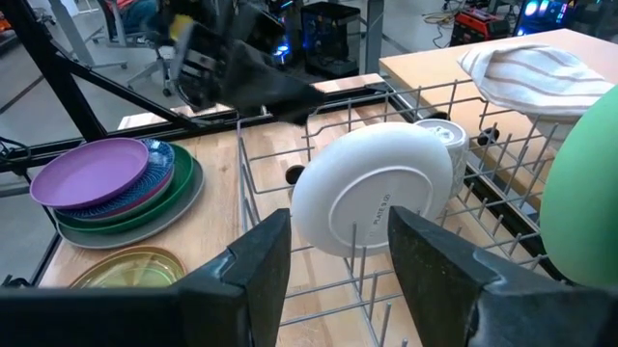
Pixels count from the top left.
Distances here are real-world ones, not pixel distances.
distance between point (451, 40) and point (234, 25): 2801 mm.
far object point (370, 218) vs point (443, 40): Point (443, 40).
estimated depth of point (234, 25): 318 mm.
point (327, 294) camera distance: 422 mm.
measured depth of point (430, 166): 315 mm.
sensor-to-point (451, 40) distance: 2625 mm.
